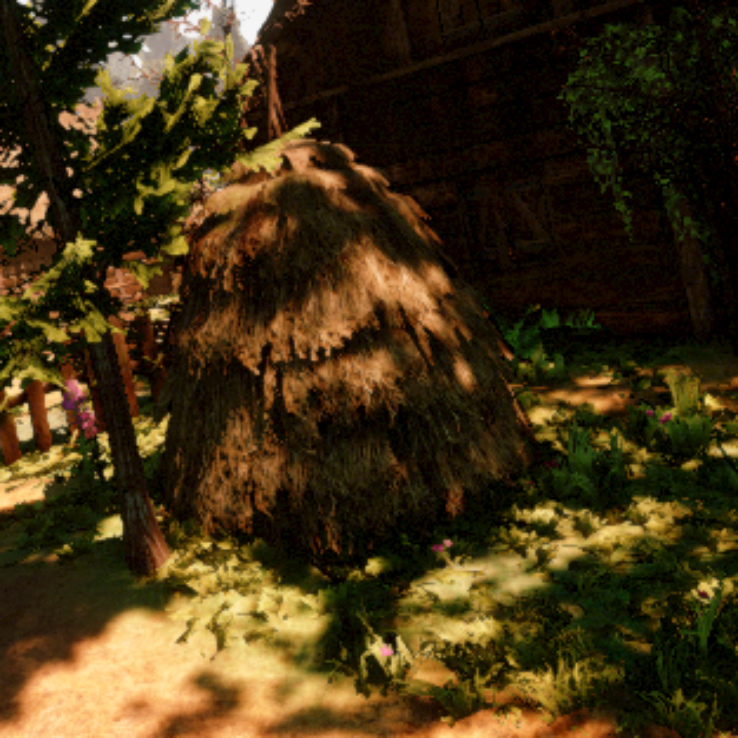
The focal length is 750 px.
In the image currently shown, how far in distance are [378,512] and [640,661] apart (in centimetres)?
183

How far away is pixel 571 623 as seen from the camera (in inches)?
193

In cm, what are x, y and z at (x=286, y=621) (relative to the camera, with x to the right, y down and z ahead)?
(-58, 156, 522)

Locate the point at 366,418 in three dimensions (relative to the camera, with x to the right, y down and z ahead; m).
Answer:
(-0.06, 0.32, 5.75)

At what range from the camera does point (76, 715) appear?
14.6 feet

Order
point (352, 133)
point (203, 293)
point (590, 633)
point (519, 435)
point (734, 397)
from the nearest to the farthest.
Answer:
point (590, 633) → point (203, 293) → point (519, 435) → point (734, 397) → point (352, 133)

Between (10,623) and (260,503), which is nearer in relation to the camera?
(10,623)

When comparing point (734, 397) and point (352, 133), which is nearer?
point (734, 397)

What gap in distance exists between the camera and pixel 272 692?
4.61 m

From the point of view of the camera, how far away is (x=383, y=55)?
1005 cm

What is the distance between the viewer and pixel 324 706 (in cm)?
447

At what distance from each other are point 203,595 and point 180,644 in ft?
1.43

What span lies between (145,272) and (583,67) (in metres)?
5.76

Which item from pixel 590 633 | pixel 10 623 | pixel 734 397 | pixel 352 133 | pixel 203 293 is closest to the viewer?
pixel 590 633

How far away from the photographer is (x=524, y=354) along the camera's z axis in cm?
898

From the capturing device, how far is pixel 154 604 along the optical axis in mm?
5333

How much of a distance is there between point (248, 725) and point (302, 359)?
2.41 metres

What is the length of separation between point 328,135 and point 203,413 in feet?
18.6

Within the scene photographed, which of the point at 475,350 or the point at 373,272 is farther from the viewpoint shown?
the point at 475,350

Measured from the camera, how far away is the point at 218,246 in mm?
6127

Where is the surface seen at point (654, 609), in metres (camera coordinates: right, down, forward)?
(1.53, 1.27, 4.94)

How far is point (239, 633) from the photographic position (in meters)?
5.11

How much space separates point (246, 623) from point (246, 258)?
2605 mm
